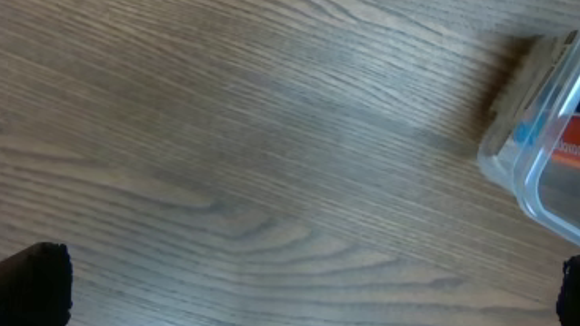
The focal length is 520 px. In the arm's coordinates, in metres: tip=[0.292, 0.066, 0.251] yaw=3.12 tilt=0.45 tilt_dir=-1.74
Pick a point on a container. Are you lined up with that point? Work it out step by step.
Container: at (566, 195)
Going straight down, the gripper lands at: (284, 138)
Offset right in the image ≈ 0.202 m
Offset up in the image ≈ -0.042 m
Image right, in the arm's axes = (cos(yaw), sin(yaw)) = (cos(3.12), sin(3.12)) = (-1.000, 0.022)
Image up, in the arm's axes = (-sin(yaw), cos(yaw)) = (-0.022, -1.000)
Move = offset right × image right + offset up × image up = 0.202 × (-1.000, 0.022) + (-0.042) × (-0.022, -1.000) = (-0.201, 0.046) m
Goal = tip + move = (0.292, 0.066) + (-0.201, 0.046) = (0.091, 0.112) m
Distance to move = √((-0.201)² + 0.046²) = 0.206 m
Lined up (within 0.02 m)? 0.206 ≥ 0.02, so no
